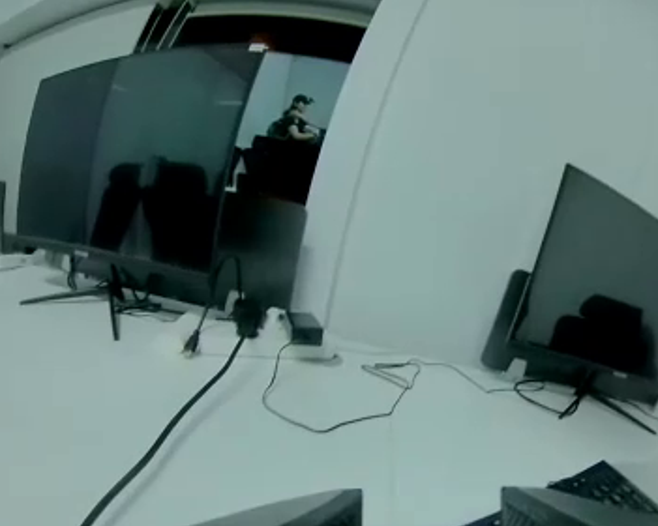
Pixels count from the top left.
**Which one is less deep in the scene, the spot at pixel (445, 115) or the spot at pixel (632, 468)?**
The spot at pixel (632, 468).

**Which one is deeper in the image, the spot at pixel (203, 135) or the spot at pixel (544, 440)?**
The spot at pixel (203, 135).

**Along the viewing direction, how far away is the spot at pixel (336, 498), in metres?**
0.070 metres.

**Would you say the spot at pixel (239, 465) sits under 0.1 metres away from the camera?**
No.

